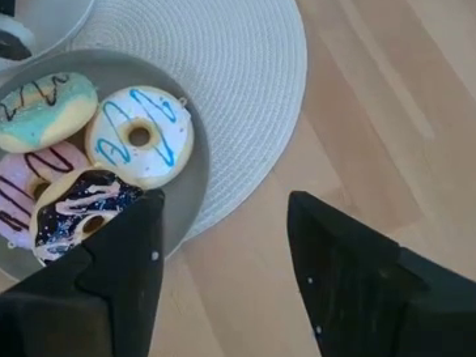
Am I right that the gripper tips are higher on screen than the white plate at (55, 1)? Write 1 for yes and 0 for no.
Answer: 0.
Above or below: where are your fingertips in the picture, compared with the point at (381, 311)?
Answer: The fingertips appear above the point at (381, 311) in the picture.
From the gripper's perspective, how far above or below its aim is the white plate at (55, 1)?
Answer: Roughly 4.4 centimeters up.
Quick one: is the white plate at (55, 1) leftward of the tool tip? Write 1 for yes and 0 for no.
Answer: 1
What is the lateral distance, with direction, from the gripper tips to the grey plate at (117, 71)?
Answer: Best guess: 7.4 centimeters left.
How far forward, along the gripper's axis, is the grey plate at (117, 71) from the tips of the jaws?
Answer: Approx. 27.2 centimeters.
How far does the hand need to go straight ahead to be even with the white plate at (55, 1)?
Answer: Around 32.4 centimeters forward.
